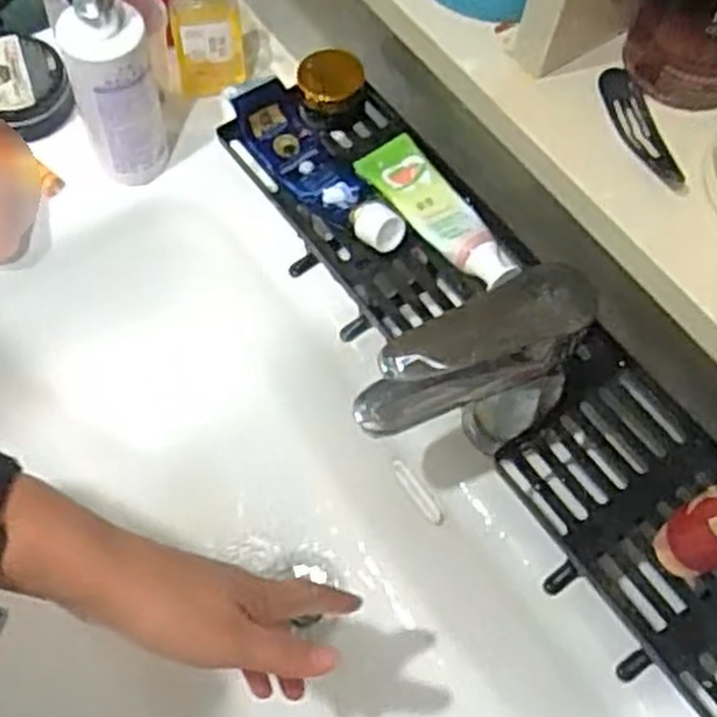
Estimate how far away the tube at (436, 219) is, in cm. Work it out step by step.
Edge pixels: (377, 147), (509, 279)
Physical span ≈ 12.0 cm
Span in the image = √((509 - 377)² + (279 - 147)²) = 187 px
Focal length ≈ 880 px
Distance = focal length × physical span / span in the image = 880 × 12.0 / 187 = 56.5 cm
